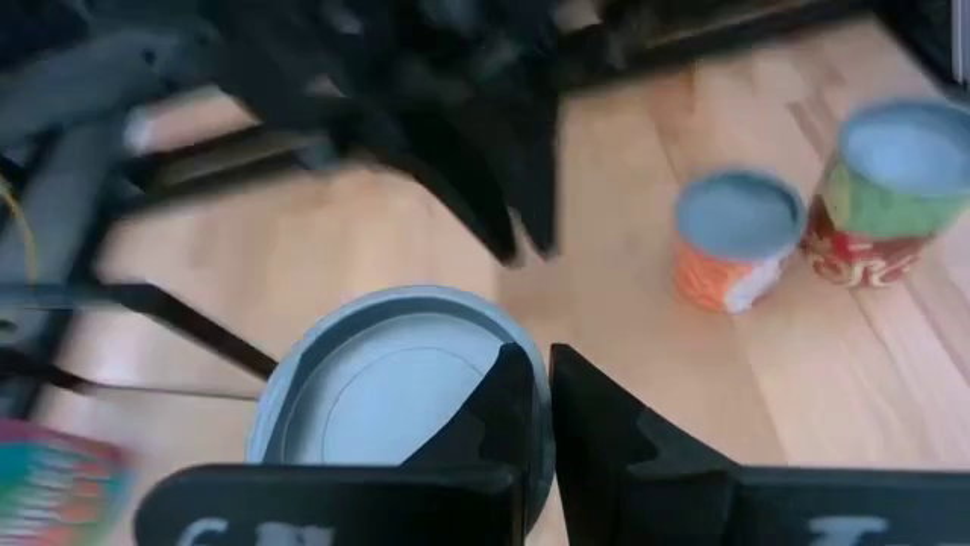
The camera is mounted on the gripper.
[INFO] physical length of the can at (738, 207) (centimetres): 7.9
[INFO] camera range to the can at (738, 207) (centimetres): 25.9
